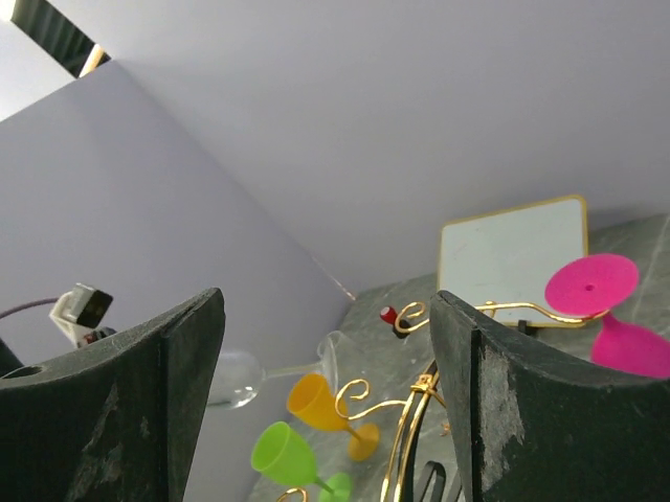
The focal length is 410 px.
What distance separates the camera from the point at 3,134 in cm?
78.2

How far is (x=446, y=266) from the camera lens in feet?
2.776

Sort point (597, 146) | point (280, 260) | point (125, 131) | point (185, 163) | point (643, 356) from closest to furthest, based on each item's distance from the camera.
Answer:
point (643, 356) → point (597, 146) → point (125, 131) → point (185, 163) → point (280, 260)

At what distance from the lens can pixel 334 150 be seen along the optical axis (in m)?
0.891

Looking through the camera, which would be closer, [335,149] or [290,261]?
[335,149]

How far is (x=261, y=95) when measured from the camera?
2.857 feet

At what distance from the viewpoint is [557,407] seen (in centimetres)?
6.6

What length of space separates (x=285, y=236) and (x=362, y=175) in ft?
1.146

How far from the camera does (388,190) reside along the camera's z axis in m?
0.909

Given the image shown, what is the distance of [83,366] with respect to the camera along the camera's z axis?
73 mm

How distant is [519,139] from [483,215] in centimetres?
15.8

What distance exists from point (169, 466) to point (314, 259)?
3.633 ft

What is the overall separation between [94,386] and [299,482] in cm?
68.8

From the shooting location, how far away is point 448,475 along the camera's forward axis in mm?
600

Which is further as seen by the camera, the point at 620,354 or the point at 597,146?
the point at 597,146

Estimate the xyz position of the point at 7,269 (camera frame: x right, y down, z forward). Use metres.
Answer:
(-0.606, 0.038, 0.735)

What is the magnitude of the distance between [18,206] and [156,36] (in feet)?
1.456

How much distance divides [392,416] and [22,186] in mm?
830

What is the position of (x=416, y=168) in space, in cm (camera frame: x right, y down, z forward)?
(14.9, -16.2, 84.0)

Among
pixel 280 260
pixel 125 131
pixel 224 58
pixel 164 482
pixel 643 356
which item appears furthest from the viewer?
pixel 280 260

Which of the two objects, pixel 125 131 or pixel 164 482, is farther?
pixel 125 131

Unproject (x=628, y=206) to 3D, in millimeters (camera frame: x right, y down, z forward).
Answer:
(500, -73, 712)

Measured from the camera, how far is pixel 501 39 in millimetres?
612
